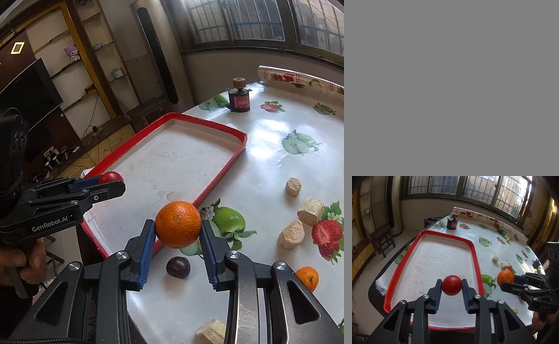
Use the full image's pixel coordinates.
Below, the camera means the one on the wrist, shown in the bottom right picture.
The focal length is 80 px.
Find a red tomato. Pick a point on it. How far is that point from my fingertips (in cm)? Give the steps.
Where the fingertips would meet: at (451, 281), depth ≈ 13.1 cm
Red tomato: at (451, 285), depth ≈ 10.8 cm
Ahead = object depth − fingertip depth = 10.8 − 13.1 = -2.3 cm
Right of the fingertips ≈ 0.1 cm
Down from the fingertips ≈ -0.1 cm
Straight-line distance = √(ahead² + right² + down²) = √((-2.3)² + 0.1² + (-0.1)²) = 2.3 cm
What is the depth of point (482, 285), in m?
0.181
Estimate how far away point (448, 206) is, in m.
1.231
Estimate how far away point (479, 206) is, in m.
1.086
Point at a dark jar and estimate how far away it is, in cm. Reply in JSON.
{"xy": [452, 223], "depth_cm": 39.5}
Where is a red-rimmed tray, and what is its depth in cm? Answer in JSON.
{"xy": [473, 248], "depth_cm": 29.2}
